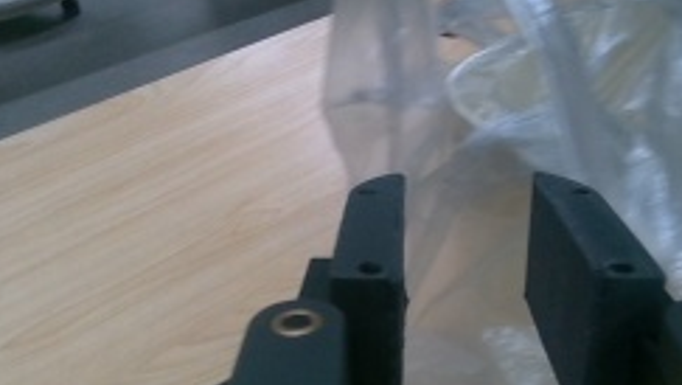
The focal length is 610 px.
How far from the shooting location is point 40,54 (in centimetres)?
171.9

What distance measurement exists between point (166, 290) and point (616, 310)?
293mm

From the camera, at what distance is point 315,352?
0.211ft

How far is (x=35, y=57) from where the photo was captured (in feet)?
5.594

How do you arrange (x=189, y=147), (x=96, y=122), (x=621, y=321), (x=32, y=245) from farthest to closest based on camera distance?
(x=96, y=122) → (x=189, y=147) → (x=32, y=245) → (x=621, y=321)

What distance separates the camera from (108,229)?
1.226ft

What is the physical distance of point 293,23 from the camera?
1.738 metres

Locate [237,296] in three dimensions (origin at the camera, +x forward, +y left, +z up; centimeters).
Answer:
(32.7, 5.3, -5.4)

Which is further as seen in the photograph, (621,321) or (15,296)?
(15,296)

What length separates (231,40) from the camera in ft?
5.566

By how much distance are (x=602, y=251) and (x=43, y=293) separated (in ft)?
1.079

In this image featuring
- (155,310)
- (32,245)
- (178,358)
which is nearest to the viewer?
(178,358)

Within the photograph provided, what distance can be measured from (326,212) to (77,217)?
15.0 cm

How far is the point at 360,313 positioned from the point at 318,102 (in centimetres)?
38.5

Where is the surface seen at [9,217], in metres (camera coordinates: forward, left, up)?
(0.388, 0.197, -0.015)

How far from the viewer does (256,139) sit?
0.425 metres

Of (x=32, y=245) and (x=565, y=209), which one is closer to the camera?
(x=565, y=209)

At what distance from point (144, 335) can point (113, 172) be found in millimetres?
136

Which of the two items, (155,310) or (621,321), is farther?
(155,310)

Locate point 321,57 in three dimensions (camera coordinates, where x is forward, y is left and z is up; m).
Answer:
(0.497, 0.014, 0.109)

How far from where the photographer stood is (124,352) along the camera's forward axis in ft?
1.014

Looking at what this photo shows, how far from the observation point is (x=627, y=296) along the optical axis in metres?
0.073

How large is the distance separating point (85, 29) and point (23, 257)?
5.284 ft
